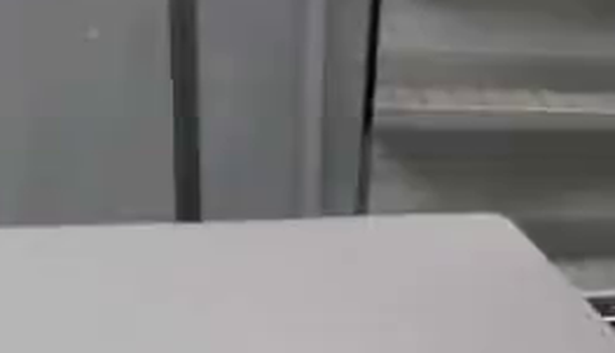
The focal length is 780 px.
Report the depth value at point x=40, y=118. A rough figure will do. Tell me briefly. Point x=40, y=118 sits 1.9 m from the camera.
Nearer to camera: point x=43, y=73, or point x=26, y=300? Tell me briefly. Comparing point x=43, y=73 with point x=26, y=300, the nearer to the camera is point x=26, y=300.
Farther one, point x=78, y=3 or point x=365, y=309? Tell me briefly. Given point x=78, y=3 and point x=365, y=309, the farther one from the lens is point x=78, y=3.
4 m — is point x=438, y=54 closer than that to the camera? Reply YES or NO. YES
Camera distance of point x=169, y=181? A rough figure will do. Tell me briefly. The distance from the camera to point x=169, y=181 is 2.0 m.
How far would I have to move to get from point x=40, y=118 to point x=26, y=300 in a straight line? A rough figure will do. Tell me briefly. The Euclidean distance from point x=40, y=118 to point x=26, y=300 measures 1.4 m.
